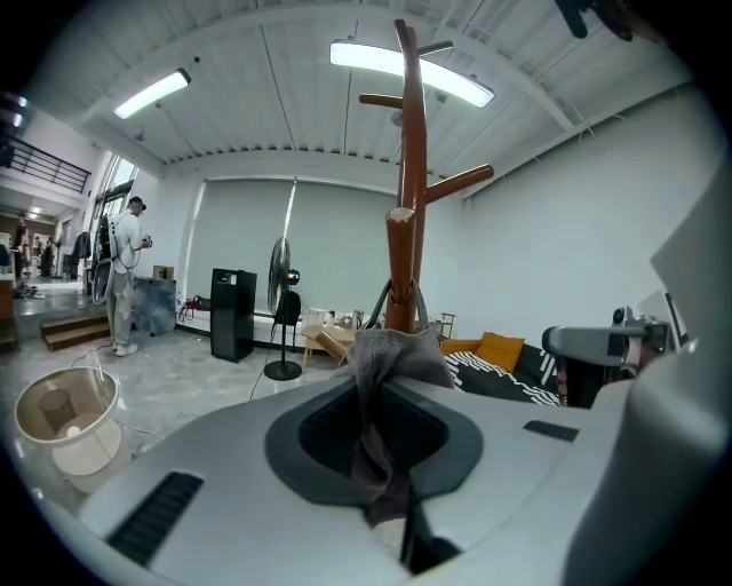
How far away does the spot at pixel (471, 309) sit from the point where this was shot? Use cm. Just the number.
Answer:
235.8
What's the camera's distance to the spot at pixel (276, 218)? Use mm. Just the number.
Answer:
2309
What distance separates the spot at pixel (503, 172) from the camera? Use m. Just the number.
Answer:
1.552
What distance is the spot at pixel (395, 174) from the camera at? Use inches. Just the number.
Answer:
90.0
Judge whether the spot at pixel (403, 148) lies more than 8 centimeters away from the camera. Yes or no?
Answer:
Yes.
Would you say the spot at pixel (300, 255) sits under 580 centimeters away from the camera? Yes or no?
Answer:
Yes.
